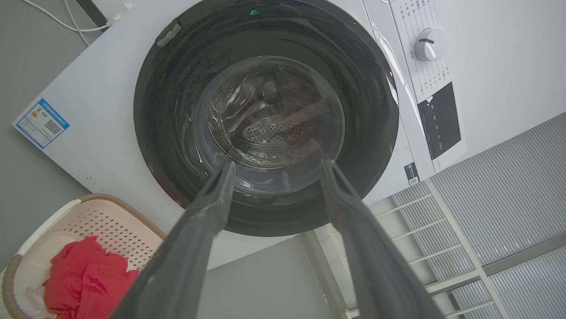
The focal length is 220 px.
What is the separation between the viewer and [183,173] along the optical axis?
456 millimetres

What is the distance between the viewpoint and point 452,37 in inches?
15.66

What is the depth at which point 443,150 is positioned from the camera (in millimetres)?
501

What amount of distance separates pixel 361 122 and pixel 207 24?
31.0cm

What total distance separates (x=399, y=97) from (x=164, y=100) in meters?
0.442

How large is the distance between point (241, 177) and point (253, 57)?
0.905 feet

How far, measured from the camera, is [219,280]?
79.6cm

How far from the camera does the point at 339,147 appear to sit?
0.456 m

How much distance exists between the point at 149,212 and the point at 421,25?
713 mm

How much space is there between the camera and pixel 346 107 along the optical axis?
1.348ft

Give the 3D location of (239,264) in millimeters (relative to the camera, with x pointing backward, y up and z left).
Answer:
(-935, -479, 182)

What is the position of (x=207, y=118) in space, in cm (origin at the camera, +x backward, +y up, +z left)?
(-46.2, 7.3, 15.7)

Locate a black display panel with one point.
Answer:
(439,119)

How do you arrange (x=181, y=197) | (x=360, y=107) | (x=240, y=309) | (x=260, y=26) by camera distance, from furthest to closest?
(x=240, y=309) > (x=181, y=197) > (x=360, y=107) > (x=260, y=26)

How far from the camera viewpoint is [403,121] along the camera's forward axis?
1.481ft

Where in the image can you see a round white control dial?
[427, 44]

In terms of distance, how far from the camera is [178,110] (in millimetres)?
402

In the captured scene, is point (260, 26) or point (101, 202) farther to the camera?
point (101, 202)

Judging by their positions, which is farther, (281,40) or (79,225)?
(79,225)
